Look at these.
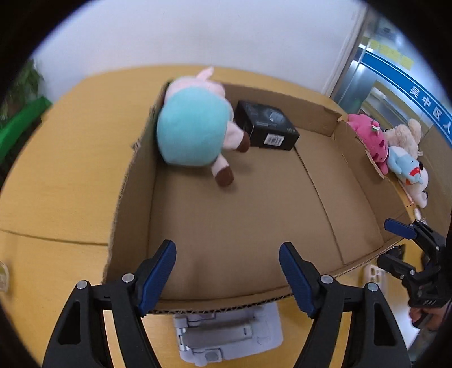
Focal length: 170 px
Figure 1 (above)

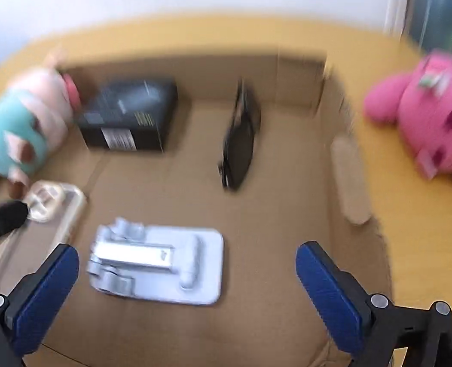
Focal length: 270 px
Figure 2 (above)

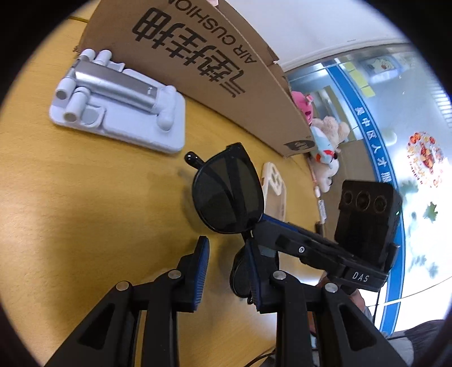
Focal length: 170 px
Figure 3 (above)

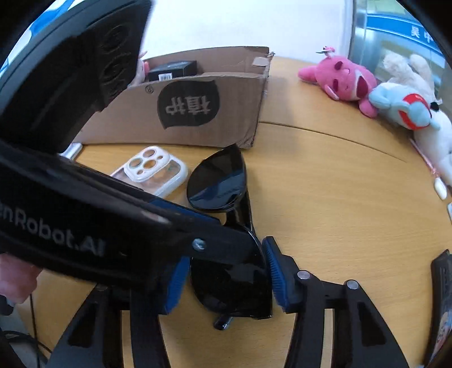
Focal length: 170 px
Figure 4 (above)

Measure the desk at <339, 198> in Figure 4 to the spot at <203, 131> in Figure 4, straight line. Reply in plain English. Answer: The spot at <203, 131> in Figure 4 lies at a distance from the desk at <339, 198> in Figure 4 of about 16.0cm.
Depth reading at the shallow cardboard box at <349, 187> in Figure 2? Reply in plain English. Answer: From where the picture was taken, the shallow cardboard box at <349, 187> in Figure 2 is about 17.7cm away.
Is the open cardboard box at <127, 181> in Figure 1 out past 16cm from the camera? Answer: No.
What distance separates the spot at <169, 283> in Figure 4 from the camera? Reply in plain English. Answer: The spot at <169, 283> in Figure 4 sits 6.9cm from the camera.
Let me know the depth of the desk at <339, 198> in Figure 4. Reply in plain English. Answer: The distance from the camera to the desk at <339, 198> in Figure 4 is 14.6cm.
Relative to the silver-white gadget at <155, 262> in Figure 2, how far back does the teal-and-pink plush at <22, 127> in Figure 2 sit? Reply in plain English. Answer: Measured from the camera, the teal-and-pink plush at <22, 127> in Figure 2 sits behind the silver-white gadget at <155, 262> in Figure 2 by 3.3cm.
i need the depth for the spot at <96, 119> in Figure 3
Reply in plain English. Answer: The estimated depth of the spot at <96, 119> in Figure 3 from the camera is 7.4cm.
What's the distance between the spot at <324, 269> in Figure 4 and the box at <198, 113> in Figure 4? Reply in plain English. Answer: Taking depth into account, the spot at <324, 269> in Figure 4 and the box at <198, 113> in Figure 4 are 18.5cm apart.
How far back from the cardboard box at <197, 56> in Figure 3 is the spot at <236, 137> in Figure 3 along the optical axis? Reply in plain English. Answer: The front-to-back separation from the cardboard box at <197, 56> in Figure 3 back to the spot at <236, 137> in Figure 3 is 11.8cm.
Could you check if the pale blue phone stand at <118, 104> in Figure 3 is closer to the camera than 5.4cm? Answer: No.
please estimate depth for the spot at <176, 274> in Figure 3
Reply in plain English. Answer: The spot at <176, 274> in Figure 3 is at a depth of 7.7cm.
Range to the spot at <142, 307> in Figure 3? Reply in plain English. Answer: The spot at <142, 307> in Figure 3 appears at a camera distance of 6.1cm.
